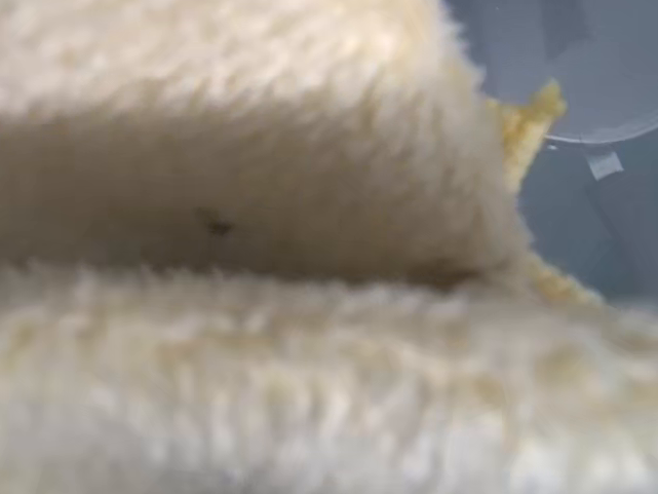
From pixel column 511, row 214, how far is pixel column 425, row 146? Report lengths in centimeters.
1.2 cm
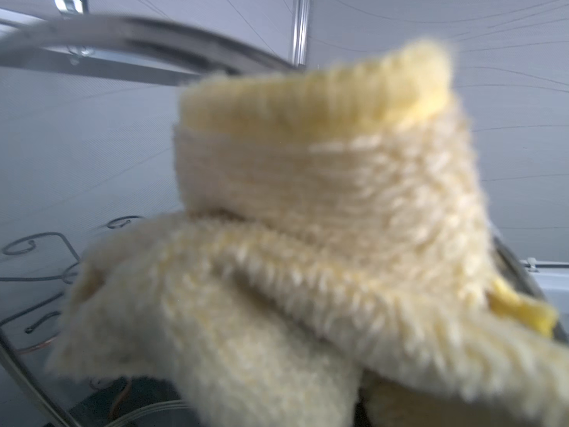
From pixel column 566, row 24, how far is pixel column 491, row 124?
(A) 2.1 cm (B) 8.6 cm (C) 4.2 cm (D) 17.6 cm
D
